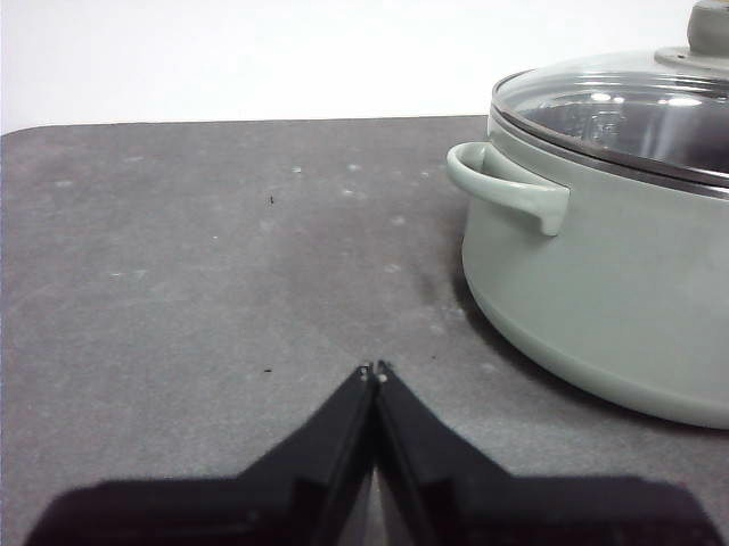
Judging by depth only, is point x=592, y=425 nearer to the viewer than point x=619, y=284? Write 1 for yes and 0 for no. 0
Is point x=260, y=402 more distant from the camera than 60 centimetres? Write 1 for yes and 0 for no. 0
Between point x=584, y=43 and point x=31, y=238, what's closest to the camera? Point x=31, y=238
How far off is point x=216, y=440 from whoever took this picture? No need to be exact. Spell it out. Twenty-six centimetres
Judging from the image, how far is point x=260, y=402 from point x=216, y=440? No need to be exact. Spell it out. Three centimetres
Taking 40 centimetres as the threshold, is point x=273, y=113 beyond it from the camera? Write 1 for yes and 0 for no. 1
